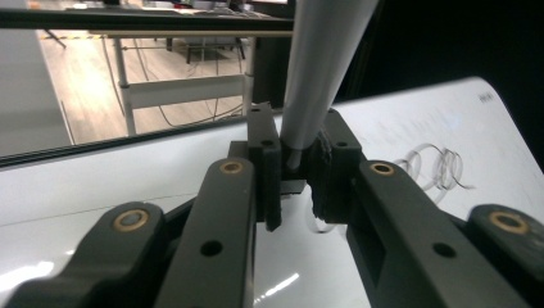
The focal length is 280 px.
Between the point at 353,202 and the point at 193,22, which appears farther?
the point at 193,22

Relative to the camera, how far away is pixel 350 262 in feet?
0.408

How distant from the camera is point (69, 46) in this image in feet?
10.223

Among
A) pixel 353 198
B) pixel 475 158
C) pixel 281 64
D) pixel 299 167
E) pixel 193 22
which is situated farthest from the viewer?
pixel 281 64

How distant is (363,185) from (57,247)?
0.096m

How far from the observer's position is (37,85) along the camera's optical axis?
118.2 cm

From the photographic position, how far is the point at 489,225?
0.198 ft

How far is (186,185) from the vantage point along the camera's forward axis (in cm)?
10.6

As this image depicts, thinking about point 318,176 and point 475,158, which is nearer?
point 318,176

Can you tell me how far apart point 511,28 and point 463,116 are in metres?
0.541

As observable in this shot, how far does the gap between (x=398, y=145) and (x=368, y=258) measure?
0.363ft

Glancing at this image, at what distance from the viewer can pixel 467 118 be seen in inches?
8.73

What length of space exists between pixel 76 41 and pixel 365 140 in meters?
4.178

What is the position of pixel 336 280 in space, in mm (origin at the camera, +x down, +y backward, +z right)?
(54, -118, 28)

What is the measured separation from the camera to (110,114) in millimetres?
1904

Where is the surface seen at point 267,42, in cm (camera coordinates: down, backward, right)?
(-69.8, -174.3, -3.0)

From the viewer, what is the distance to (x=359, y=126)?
158 millimetres

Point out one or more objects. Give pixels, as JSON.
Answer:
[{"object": "grey cylindrical marker pen", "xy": [318, 71]}]
